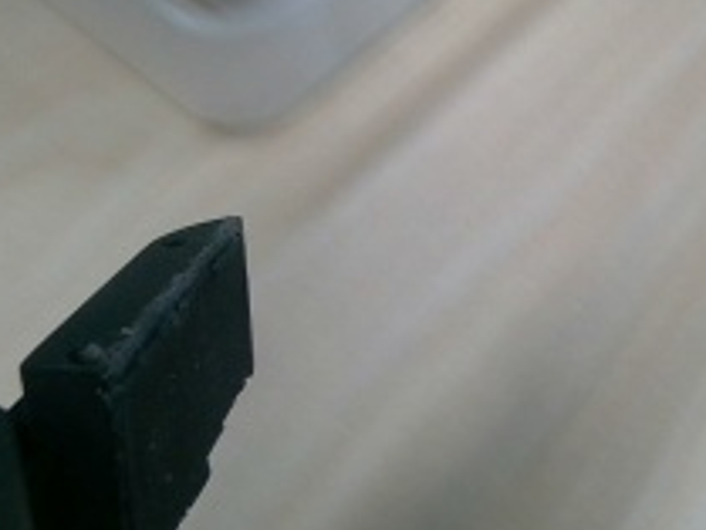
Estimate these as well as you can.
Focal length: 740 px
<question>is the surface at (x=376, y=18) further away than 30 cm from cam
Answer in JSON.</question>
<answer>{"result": false}</answer>
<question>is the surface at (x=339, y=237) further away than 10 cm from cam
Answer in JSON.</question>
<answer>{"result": true}</answer>
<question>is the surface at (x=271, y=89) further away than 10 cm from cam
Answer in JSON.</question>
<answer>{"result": true}</answer>
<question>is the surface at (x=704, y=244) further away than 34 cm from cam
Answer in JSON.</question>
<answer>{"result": false}</answer>
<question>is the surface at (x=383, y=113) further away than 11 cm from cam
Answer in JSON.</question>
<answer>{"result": true}</answer>
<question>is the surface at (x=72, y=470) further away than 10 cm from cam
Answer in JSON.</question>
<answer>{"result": false}</answer>
